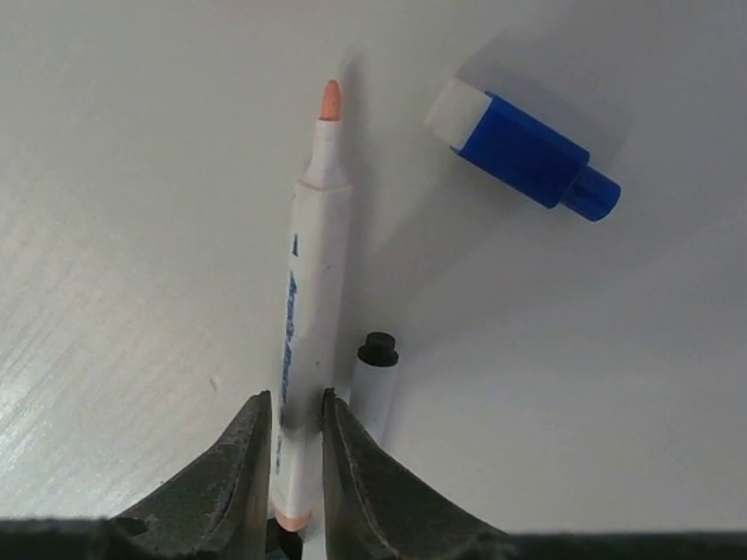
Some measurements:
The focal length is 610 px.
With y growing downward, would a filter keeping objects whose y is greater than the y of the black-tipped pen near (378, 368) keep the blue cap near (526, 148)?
no
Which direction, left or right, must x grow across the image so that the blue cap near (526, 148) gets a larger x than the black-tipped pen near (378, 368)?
right
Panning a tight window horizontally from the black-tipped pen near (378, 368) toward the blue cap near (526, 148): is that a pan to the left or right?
right
